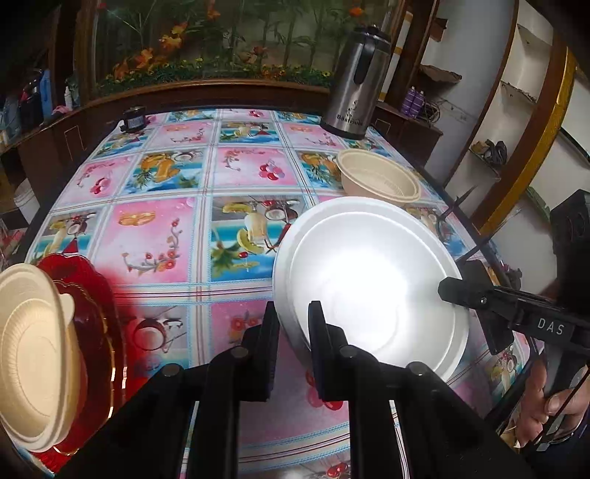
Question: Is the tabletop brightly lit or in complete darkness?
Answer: Bright

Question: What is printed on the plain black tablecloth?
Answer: The tablecloth isn't plain black; it has colorful pink and blue squares with pictures of fruit, flowers and cups.

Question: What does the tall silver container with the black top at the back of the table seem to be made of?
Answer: Metal with black plastic

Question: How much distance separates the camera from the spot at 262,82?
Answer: 98.2 cm

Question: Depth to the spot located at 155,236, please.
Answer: 22.5 cm

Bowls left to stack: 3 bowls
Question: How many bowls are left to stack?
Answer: There are 3 bowls left to stack.

